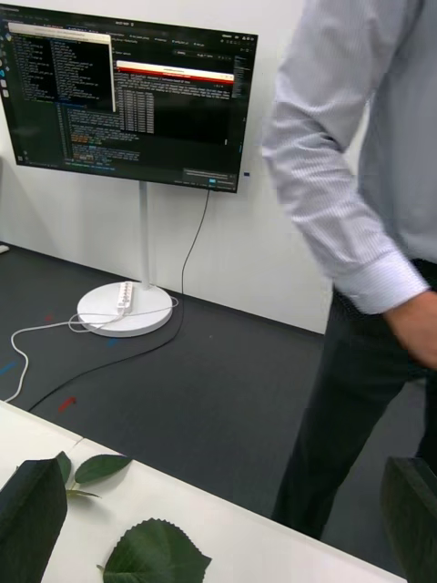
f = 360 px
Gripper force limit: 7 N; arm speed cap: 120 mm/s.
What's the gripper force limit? 7 N
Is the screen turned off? No, the screen is on.
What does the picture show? It shows green leaves on a white table between two dark gripper jaws, with a person standing nearby and a screen showing windows of text in the background.
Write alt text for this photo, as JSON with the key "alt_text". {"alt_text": "Green leaves on a white table, with a person in a striped shirt and a screen on a white stand behind it"}
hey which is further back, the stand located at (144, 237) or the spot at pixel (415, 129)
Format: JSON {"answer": "stand located at (144, 237)"}
